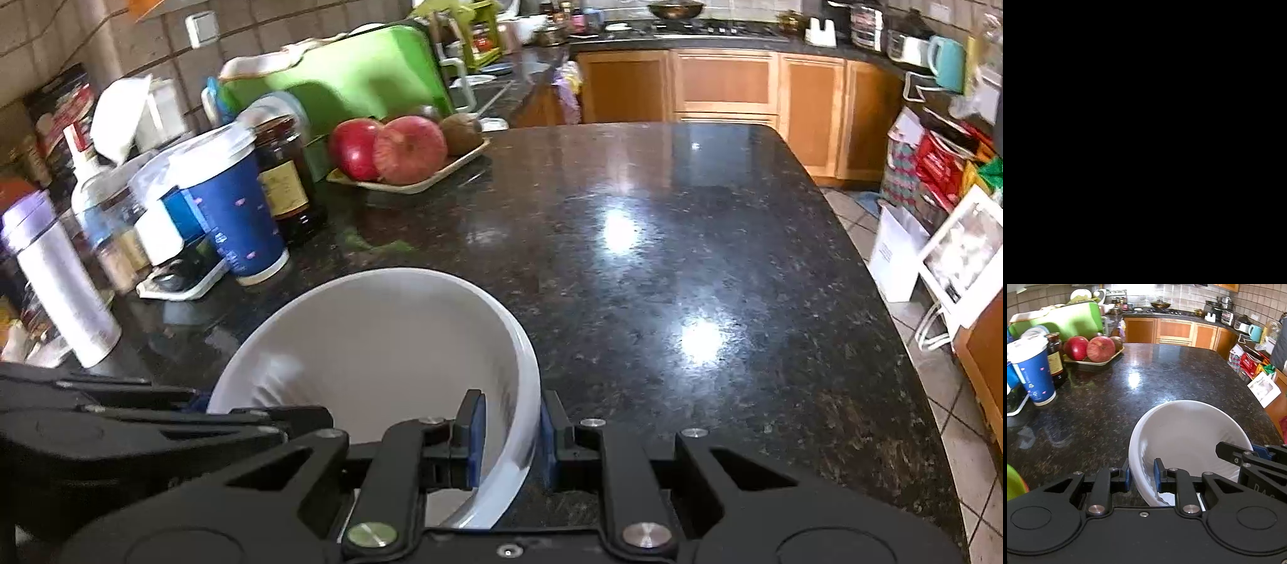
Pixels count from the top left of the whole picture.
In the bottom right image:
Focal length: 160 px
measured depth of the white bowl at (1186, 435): 19.4 centimeters
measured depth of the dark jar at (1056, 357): 32.1 centimeters
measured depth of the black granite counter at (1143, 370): 43.1 centimeters
